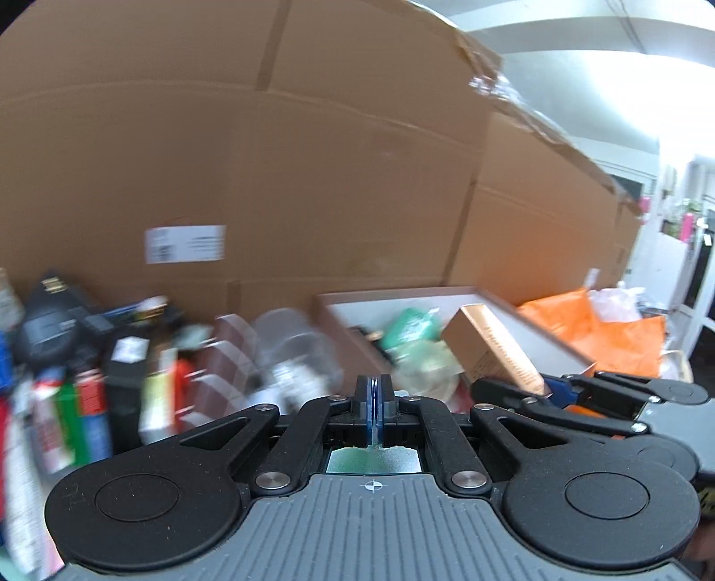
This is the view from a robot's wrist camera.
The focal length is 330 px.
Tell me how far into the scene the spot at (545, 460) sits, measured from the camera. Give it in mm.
62 mm

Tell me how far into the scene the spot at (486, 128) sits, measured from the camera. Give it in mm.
443 mm

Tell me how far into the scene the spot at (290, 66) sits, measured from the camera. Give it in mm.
279 mm

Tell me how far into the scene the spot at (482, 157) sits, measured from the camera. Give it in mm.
466 mm

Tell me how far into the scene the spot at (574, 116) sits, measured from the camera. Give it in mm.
1873 mm

